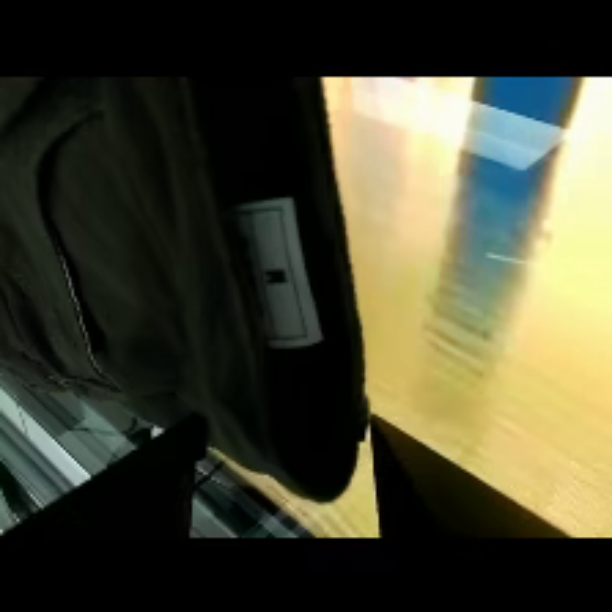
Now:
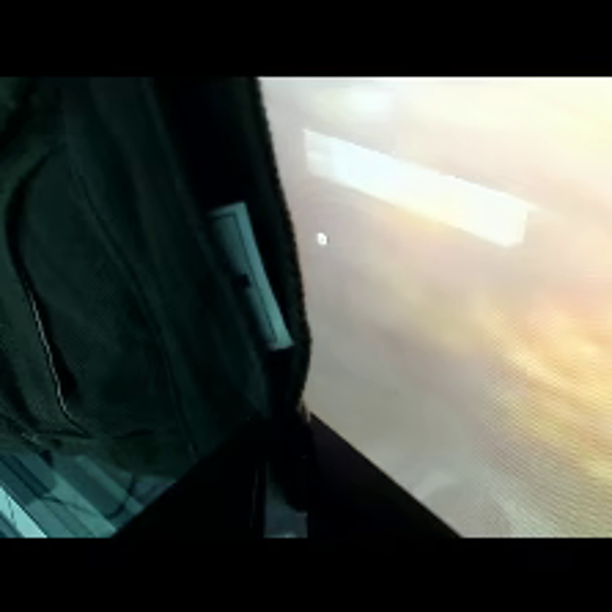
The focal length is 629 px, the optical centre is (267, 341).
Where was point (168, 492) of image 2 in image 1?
on the gripper
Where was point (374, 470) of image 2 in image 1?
on the gripper
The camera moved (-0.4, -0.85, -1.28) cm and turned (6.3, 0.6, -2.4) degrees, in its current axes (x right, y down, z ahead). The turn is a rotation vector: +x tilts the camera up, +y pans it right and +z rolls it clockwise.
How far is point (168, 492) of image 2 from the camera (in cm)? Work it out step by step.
Match in image 1: it moves with the camera, so can't triangulate
Depth ≈ 11.6 cm
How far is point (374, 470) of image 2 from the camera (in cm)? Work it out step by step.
Match in image 1: it moves with the camera, so can't triangulate
Depth ≈ 12.7 cm
